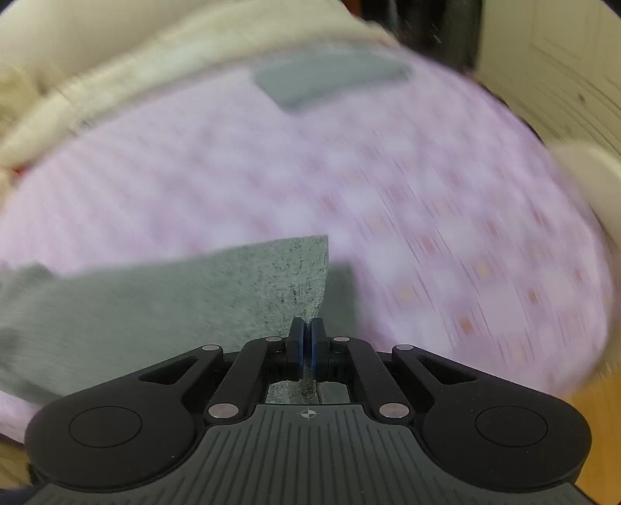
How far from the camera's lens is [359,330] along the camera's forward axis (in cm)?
25.0

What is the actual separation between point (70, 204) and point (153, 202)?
0.258 metres

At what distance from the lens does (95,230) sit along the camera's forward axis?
14.49 inches

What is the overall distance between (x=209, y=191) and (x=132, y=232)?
0.416ft

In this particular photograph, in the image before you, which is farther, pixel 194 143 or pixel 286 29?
pixel 286 29

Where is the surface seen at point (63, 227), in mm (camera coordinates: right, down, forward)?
(-454, -64, 391)

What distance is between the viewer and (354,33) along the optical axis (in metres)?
0.653

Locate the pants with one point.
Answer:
(155, 303)

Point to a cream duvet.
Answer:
[155,51]

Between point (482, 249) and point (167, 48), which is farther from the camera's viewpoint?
point (167, 48)

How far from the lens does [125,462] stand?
0.118 feet

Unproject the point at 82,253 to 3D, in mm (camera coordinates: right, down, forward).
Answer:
(-346, -13, 345)

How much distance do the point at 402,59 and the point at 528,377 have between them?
757 millimetres

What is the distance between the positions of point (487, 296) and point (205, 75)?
0.863 meters

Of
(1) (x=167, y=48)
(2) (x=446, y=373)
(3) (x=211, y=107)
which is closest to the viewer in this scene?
(2) (x=446, y=373)

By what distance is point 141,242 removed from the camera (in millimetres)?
338

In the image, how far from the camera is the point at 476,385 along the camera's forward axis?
61 mm

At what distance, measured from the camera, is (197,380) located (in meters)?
0.069

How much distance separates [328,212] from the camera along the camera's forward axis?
0.325 meters
